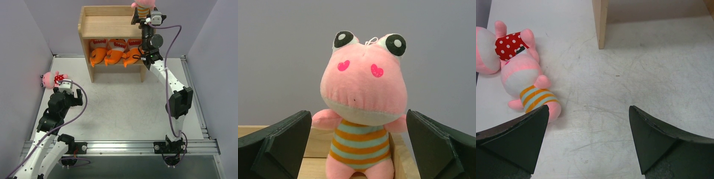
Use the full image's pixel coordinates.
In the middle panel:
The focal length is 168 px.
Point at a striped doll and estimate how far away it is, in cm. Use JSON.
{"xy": [360, 138], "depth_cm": 20.5}
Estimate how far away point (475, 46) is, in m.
0.350
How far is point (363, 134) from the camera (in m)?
0.204
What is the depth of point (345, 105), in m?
0.180
